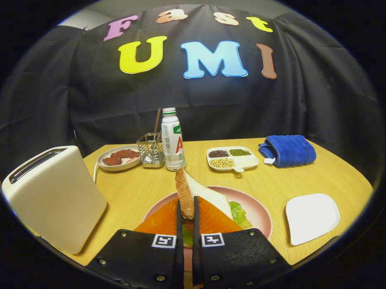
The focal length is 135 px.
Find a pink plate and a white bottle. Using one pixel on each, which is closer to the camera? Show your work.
Pink plate: pixel (257, 211), depth ≈ 19.9 cm
White bottle: pixel (172, 139), depth ≈ 38.0 cm
Depths: 19.9 < 38.0
Answer: pink plate
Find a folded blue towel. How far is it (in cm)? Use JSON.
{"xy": [288, 150], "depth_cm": 35.3}
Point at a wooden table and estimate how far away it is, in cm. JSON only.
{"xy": [127, 190], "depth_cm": 32.5}
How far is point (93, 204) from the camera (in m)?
0.191
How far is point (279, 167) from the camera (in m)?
0.364
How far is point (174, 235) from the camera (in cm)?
7.4
